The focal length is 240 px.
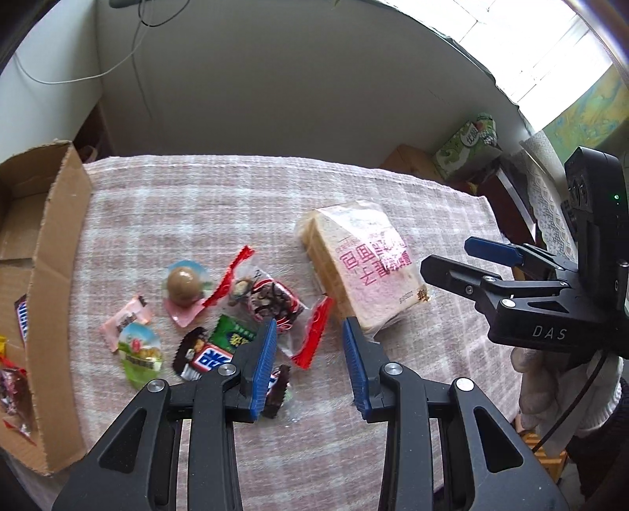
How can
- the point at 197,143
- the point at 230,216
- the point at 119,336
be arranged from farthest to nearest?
the point at 197,143, the point at 230,216, the point at 119,336

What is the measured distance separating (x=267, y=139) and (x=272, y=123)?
0.065 meters

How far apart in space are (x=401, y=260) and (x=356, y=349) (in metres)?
0.117

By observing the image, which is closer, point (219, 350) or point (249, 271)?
point (219, 350)

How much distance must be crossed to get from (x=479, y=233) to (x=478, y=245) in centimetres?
19.3

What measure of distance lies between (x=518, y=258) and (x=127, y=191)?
0.352 meters

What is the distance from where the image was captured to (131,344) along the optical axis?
0.123 m

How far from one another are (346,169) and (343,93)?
1.444 ft

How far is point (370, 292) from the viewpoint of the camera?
172 mm

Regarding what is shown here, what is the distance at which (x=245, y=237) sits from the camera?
0.643ft

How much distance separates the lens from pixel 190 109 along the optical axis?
0.480 m

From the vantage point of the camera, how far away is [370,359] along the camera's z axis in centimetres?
8.2

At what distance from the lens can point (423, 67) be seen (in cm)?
44.5

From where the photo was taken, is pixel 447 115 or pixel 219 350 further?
pixel 447 115

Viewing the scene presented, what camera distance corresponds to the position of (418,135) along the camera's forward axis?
28.13 inches

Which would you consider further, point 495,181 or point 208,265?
point 495,181

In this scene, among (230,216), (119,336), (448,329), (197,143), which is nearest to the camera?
(119,336)

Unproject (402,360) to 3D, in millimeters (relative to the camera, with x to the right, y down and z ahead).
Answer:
(87, 94, 203)

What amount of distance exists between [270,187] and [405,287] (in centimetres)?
15.1

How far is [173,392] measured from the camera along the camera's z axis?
0.205 feet

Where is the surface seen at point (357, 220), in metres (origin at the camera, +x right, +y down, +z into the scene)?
(0.038, -0.033, 0.190)

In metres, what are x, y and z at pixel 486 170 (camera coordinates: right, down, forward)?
(0.708, -0.362, 0.731)

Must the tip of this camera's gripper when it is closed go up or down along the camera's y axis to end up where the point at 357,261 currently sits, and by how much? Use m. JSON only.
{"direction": "up", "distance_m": 0.034}

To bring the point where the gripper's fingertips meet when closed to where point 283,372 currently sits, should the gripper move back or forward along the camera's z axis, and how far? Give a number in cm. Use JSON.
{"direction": "forward", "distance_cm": 2.3}

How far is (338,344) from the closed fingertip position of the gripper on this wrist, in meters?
0.073

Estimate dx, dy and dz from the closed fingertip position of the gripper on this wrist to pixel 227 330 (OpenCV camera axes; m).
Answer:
(-0.059, 0.015, 0.030)

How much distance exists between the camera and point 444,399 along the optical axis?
0.197ft
